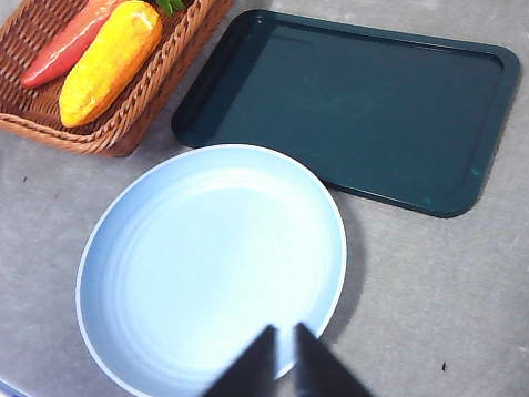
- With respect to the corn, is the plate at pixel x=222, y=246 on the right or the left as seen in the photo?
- right
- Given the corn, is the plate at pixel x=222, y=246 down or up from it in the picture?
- down
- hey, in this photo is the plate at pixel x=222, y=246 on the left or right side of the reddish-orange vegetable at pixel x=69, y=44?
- right
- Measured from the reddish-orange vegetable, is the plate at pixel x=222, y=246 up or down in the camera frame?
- down
